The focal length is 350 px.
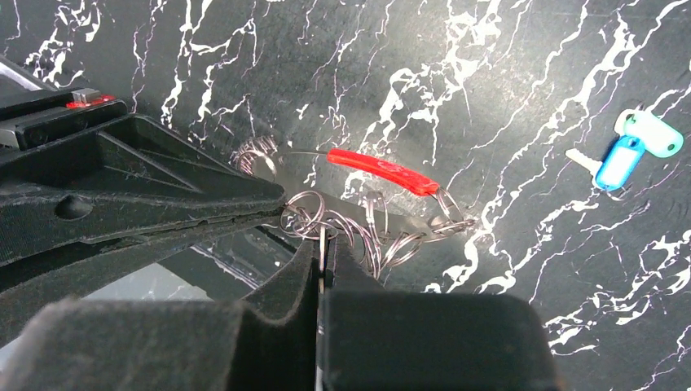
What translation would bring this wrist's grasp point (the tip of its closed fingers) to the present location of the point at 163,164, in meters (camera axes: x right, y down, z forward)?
(-0.071, -0.033, 0.002)

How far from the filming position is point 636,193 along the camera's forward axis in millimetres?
303

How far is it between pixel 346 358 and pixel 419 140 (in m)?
0.312

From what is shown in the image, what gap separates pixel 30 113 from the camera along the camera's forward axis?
0.133 meters

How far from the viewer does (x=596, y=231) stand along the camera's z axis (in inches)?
12.61

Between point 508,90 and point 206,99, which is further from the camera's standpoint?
point 206,99

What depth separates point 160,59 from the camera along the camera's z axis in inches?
13.85

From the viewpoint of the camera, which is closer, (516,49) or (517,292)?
(516,49)

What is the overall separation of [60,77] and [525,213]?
0.504 meters

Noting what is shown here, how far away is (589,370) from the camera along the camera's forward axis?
365mm

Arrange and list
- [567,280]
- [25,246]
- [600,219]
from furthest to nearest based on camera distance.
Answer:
[567,280], [600,219], [25,246]

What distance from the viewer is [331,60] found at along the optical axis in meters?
0.319

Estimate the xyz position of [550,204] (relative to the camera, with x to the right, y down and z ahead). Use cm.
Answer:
(18.7, 0.4, 32.1)

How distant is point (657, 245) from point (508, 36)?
0.230 m

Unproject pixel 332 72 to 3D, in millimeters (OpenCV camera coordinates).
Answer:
(-13, -116, 323)

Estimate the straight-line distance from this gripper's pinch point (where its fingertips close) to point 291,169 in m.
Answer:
0.222

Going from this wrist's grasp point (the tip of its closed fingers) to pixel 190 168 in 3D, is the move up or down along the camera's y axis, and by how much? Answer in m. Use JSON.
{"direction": "up", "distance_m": 0.031}

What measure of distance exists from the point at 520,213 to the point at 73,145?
1.089 feet

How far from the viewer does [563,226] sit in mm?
324

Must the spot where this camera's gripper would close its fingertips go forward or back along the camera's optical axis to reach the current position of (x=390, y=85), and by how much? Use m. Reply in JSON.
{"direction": "forward", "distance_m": 0.167}

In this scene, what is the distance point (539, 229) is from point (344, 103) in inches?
8.59

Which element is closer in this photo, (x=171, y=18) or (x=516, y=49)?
(x=516, y=49)

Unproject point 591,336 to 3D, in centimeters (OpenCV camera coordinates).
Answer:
(24.8, 13.9, 35.3)

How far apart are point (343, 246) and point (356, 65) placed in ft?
0.778

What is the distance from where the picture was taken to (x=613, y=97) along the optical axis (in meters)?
0.285

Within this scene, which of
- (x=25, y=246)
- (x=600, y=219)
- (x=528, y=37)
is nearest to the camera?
(x=25, y=246)

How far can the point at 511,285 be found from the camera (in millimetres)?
352
